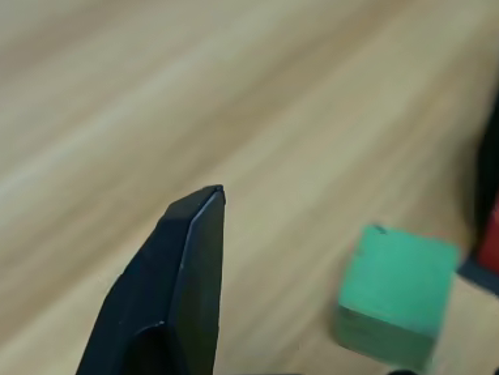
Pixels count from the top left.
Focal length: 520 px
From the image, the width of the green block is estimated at 40 millimetres.
